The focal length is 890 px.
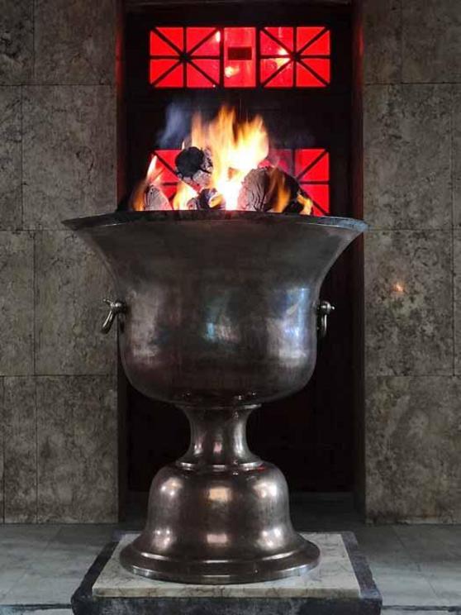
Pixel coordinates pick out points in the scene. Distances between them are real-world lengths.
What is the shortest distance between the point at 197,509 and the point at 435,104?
116 inches

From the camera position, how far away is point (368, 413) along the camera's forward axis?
15.4 ft

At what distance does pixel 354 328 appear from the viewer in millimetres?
5199

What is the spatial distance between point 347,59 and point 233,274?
3170 mm

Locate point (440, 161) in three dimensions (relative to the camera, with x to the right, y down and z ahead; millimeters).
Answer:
(1115, -773, 4711)

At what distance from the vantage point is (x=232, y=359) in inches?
100

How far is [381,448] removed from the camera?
4691mm

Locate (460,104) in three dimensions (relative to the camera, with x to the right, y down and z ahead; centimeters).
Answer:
(122, -108, 471)

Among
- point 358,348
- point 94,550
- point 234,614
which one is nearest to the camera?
point 234,614

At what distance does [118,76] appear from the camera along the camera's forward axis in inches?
189

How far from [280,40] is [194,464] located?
10.9 ft

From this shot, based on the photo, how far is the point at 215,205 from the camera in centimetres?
284

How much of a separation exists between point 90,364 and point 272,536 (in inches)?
90.4

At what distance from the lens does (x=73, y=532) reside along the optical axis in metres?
4.51

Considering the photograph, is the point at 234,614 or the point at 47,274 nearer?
the point at 234,614

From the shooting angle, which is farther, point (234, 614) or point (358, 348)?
point (358, 348)

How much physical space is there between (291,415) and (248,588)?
9.46 ft

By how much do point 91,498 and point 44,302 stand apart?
42.0 inches

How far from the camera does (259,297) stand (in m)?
2.57

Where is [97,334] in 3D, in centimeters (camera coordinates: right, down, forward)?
(-71, 14, 475)

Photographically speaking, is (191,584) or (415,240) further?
(415,240)

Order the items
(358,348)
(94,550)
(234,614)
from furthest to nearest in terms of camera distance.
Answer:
(358,348)
(94,550)
(234,614)

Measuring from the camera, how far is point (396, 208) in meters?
4.71
